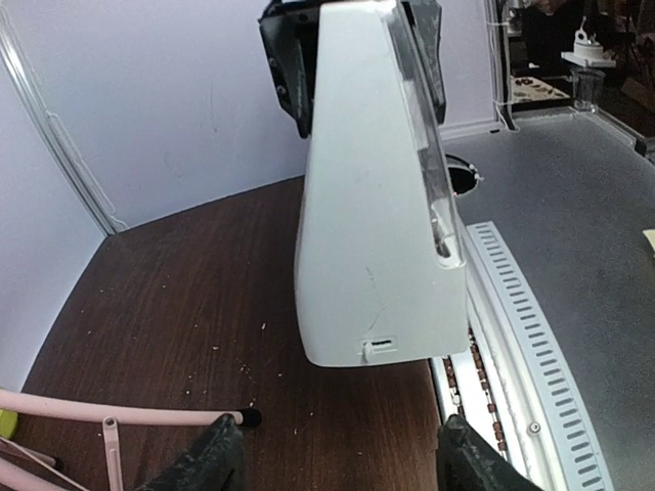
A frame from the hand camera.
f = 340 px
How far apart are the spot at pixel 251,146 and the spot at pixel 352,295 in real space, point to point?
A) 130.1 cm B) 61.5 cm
B) 61.5 cm
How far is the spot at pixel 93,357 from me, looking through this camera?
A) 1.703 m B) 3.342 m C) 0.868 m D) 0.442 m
D) 0.442 m
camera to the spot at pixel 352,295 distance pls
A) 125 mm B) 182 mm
B) 182 mm
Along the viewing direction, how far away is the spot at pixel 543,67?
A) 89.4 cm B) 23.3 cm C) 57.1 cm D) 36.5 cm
A) 89.4 cm
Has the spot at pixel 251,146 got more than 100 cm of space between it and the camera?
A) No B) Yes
A) No
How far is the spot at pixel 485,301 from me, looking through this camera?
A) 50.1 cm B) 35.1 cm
B) 35.1 cm
